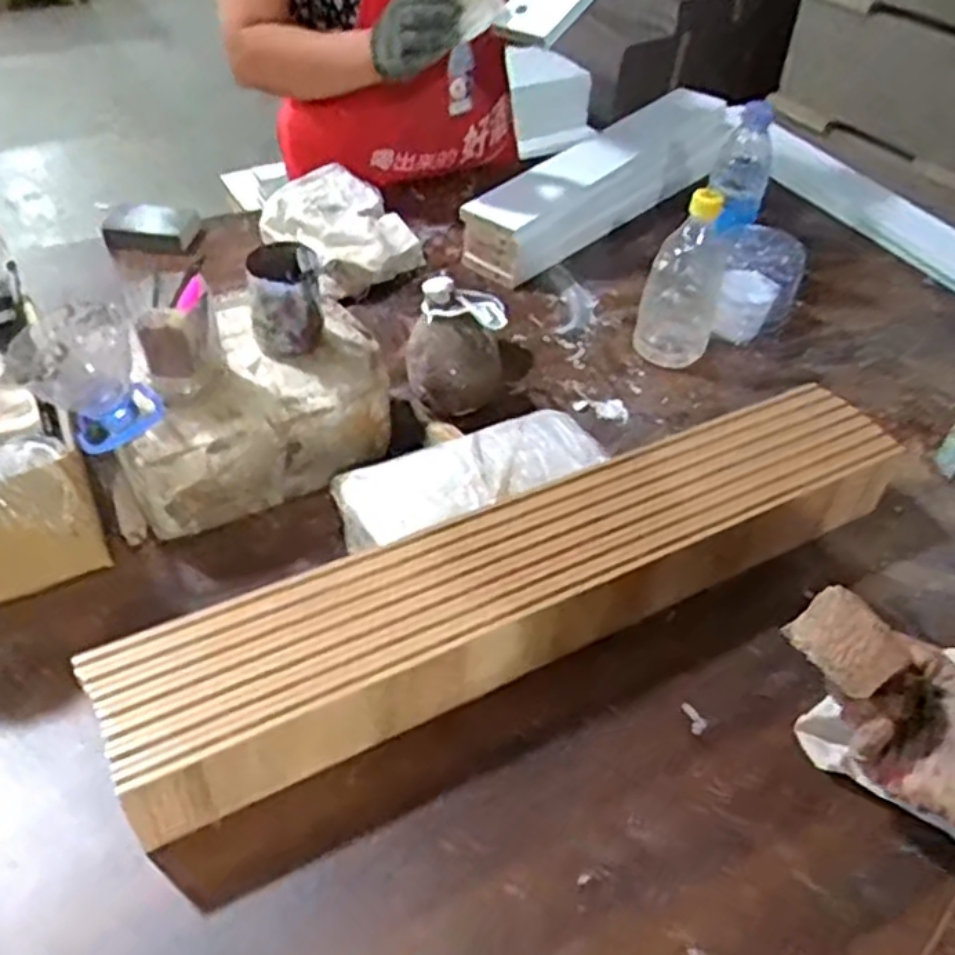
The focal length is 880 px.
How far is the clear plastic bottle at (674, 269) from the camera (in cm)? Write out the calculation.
Opposite edges: (702, 187), (664, 368)
Real size ≈ 19.6 cm
Size in pixels = √((702 - 664)² + (368 - 187)²) = 185 px
Distance = focal length × real size / size in pixels = 880 × 19.6 / 185 = 93.2 cm
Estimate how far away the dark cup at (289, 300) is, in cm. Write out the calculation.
Opposite edges: (279, 242), (292, 358)
Real size ≈ 10.3 cm
Size in pixels = √((292 - 279)² + (358 - 242)²) = 117 px
Distance = focal length × real size / size in pixels = 880 × 10.3 / 117 = 77.5 cm
